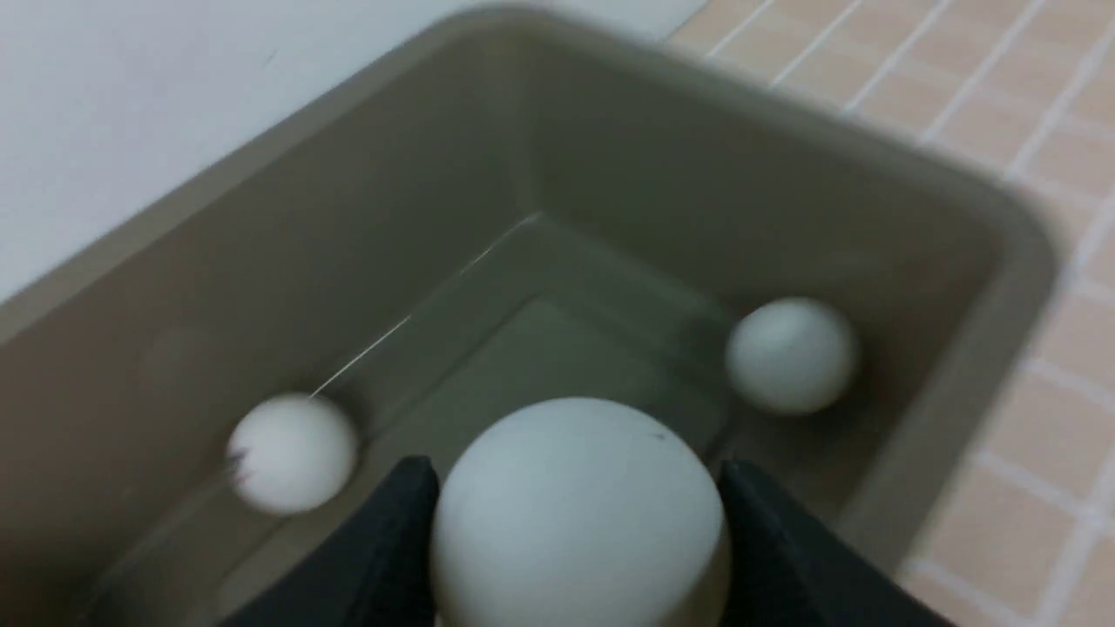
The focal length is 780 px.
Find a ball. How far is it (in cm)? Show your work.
Pixel: (292, 442)
Endpoints: (285, 394), (302, 511)
Apparent size = sqrt((302 - 285)^2 + (511 - 394)^2) = 118 px
Physical size ≈ 4.0 cm
Depth = focal length * physical size / apparent size = 780 * 4.0 / 118 = 26.4 cm
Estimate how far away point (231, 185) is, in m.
0.26
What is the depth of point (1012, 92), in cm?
39.4
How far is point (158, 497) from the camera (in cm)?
27.5
